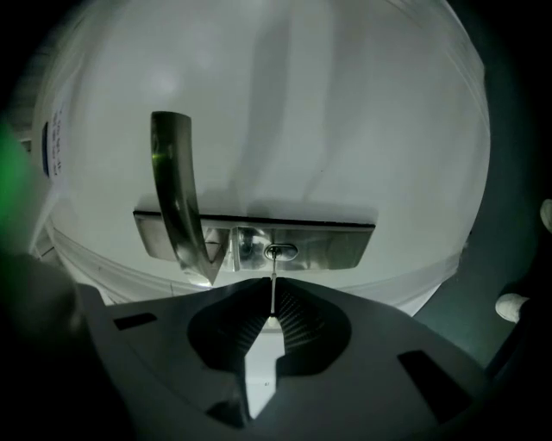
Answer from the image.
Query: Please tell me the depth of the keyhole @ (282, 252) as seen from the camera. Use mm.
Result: Roughly 151 millimetres
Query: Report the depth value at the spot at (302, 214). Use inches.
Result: Roughly 5.6 inches
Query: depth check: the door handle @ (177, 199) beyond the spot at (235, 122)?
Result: Nope
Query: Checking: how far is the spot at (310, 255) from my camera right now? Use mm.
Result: Roughly 157 millimetres
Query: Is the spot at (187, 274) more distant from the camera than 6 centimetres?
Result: Yep
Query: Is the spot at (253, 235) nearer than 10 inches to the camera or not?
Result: Yep
